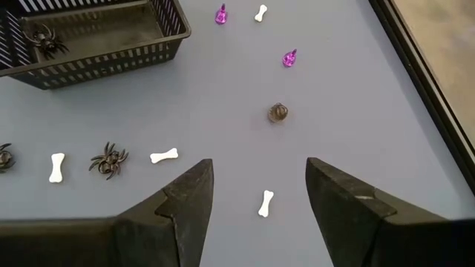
How far to the side of the end effector does the small white bone located at (56, 156) lie in millimeters?
Answer:
left: 167
Estimate how far the dark spider located at (45, 40) sits to the left or right of the gripper tips. Give it in millimeters.
Answer:
left: 199
In gripper-forward terms, how far away is the dark spider located at (45, 40) from the tips in millimeters? Digits only.
Answer:
158
